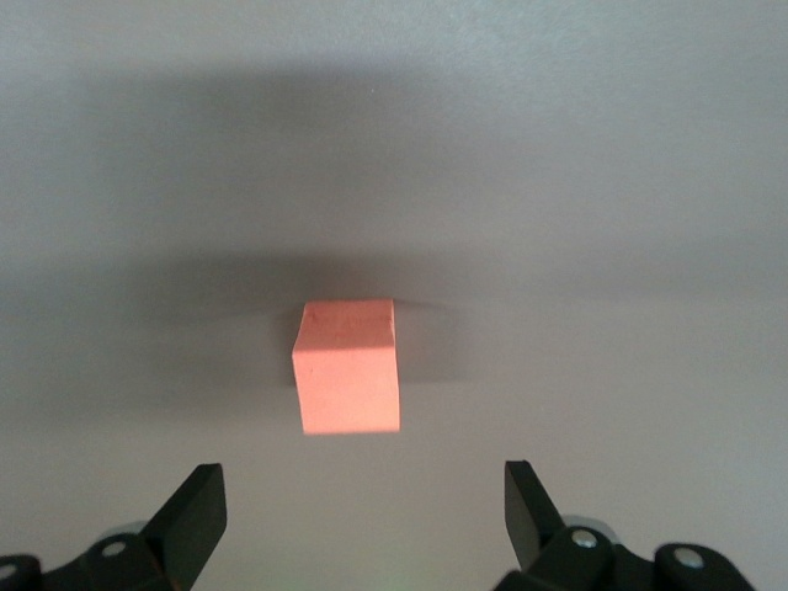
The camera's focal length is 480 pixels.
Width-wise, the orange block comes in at 6.1 cm.
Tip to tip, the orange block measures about 8.8 cm.
